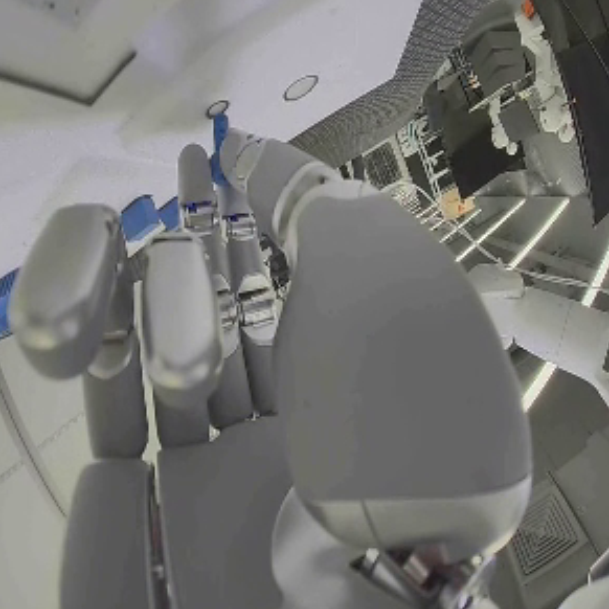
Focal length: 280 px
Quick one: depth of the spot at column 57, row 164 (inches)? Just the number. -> 3.1
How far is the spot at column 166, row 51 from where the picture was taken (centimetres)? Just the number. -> 6.7
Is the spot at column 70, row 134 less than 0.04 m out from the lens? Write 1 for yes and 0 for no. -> 0
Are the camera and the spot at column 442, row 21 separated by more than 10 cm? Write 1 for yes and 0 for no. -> 1
